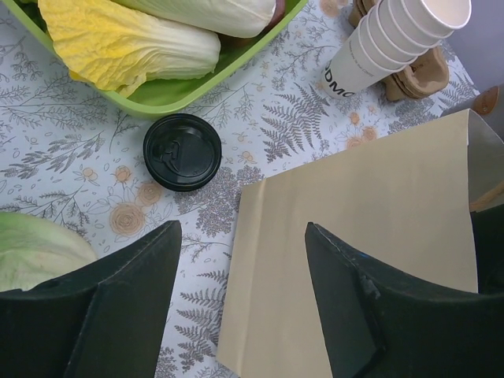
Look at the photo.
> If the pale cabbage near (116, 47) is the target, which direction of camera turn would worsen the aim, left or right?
right
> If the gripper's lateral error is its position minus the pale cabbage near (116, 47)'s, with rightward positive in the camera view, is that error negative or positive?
positive
